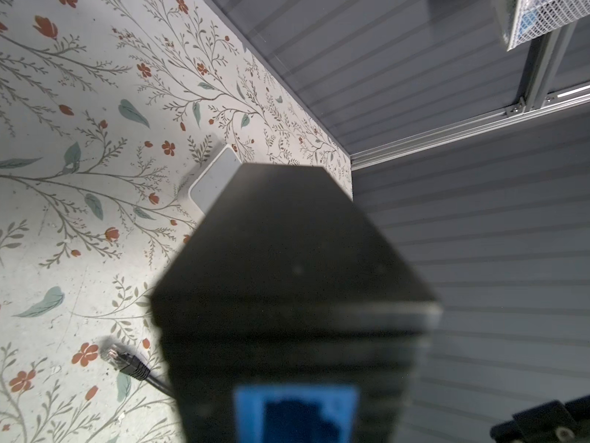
How far away does pixel <66, 112> sit from the point where this was shot?
Options: 200 mm | 116 mm | 345 mm
200 mm
Tell me if pixel <42, 136> is beyond 400 mm from the camera.
Options: No | Yes
No
Pixel <87, 64> and pixel <419, 30>: which is further from the camera?
Options: pixel <419, 30> | pixel <87, 64>
pixel <419, 30>
Tell me if pixel <120, 169> is farther away than pixel <219, 60>.
Options: No | Yes
No
Depth estimate for pixel <102, 241>, please.
Options: 115 mm | 211 mm | 386 mm | 63 mm
211 mm
